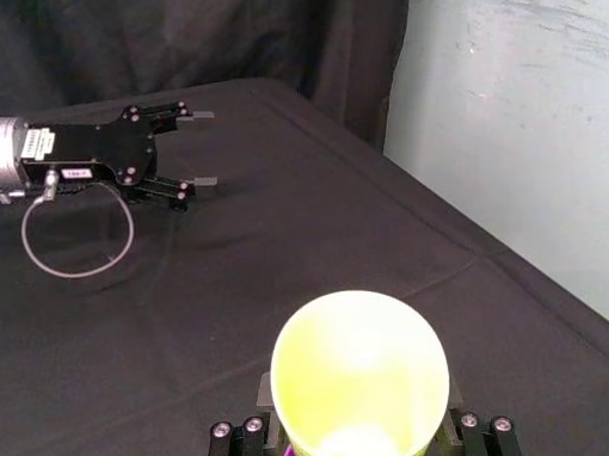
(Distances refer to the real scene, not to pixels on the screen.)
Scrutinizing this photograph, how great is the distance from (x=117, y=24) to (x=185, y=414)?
2.091 feet

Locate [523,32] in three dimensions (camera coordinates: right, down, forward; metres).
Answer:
(0.325, -0.290, 0.687)

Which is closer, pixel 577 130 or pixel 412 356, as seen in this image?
pixel 412 356

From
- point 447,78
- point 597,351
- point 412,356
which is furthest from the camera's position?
point 447,78

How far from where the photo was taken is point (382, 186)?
1.865 ft

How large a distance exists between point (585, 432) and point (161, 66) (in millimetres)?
768

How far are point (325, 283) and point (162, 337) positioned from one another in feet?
0.485

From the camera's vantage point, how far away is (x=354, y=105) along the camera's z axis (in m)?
0.912

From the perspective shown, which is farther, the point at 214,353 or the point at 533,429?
the point at 214,353

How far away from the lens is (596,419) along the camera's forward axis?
1.041 feet

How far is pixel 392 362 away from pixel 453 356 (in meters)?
0.218

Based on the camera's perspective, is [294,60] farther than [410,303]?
Yes

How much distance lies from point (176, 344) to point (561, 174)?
602mm

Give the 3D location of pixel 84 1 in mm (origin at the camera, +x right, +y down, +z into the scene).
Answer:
(-322, -332, 709)

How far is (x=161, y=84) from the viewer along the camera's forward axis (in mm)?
815

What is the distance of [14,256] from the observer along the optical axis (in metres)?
0.470

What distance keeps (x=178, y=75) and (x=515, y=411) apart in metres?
0.724

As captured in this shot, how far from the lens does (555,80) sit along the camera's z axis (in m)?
0.658

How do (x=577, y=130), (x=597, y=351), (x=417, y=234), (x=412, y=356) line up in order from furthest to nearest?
1. (x=577, y=130)
2. (x=417, y=234)
3. (x=597, y=351)
4. (x=412, y=356)

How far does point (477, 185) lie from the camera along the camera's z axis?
0.857m

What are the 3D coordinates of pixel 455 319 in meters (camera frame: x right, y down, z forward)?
(0.130, 0.079, 0.397)

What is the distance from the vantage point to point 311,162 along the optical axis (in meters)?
0.616

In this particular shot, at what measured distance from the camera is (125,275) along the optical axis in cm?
44.6
